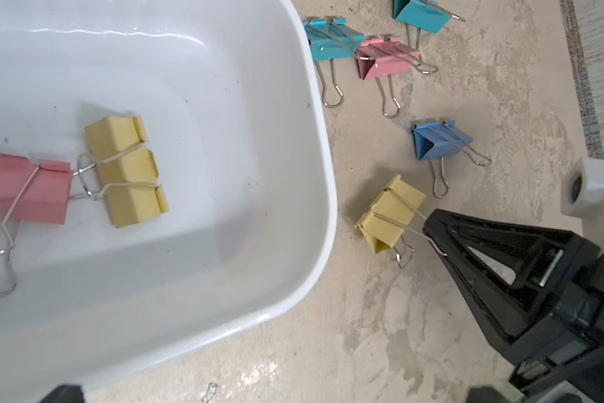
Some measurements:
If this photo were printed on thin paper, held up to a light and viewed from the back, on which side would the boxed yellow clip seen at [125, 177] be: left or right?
right
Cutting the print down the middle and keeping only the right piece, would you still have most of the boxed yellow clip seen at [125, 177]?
no
